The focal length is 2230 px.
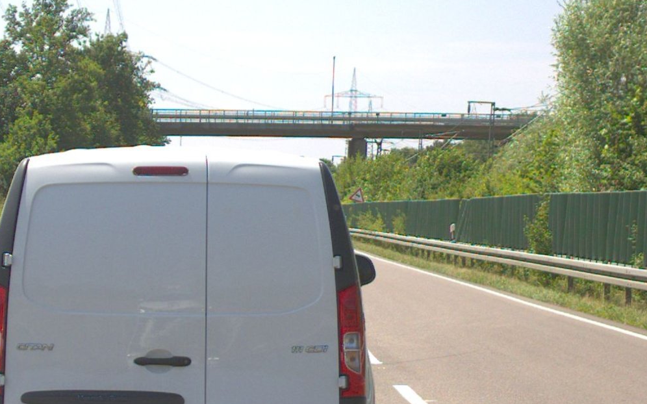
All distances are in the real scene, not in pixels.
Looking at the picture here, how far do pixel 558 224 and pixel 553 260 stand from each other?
751 mm

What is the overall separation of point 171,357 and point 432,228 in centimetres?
6655

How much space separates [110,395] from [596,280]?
33719 mm

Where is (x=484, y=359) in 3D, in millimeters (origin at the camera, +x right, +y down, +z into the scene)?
(1633, 1584, 22579)

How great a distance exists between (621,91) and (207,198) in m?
42.7

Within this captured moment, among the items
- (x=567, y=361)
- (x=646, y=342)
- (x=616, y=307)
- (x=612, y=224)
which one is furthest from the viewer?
(x=612, y=224)

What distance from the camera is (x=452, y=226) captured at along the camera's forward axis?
67.9m

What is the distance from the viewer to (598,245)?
135ft

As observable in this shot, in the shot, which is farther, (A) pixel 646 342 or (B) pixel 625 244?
(B) pixel 625 244

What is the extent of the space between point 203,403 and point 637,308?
25.0m

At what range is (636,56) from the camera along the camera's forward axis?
5102 cm

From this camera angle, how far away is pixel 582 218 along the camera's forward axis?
43.3m

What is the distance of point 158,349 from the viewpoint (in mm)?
9104

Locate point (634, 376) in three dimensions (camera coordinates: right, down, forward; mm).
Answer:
(2910, 1621, 20869)

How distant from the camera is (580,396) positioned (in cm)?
1849

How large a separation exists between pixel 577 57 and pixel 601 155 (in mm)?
3355

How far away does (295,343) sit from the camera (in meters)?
9.14

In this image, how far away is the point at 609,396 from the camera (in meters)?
18.5

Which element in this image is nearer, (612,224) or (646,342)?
(646,342)

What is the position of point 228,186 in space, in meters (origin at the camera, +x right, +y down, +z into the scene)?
(-0.39, -0.06, 9.21)

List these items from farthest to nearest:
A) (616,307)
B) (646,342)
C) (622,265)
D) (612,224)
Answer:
(612,224)
(622,265)
(616,307)
(646,342)

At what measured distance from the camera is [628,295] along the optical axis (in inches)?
1505
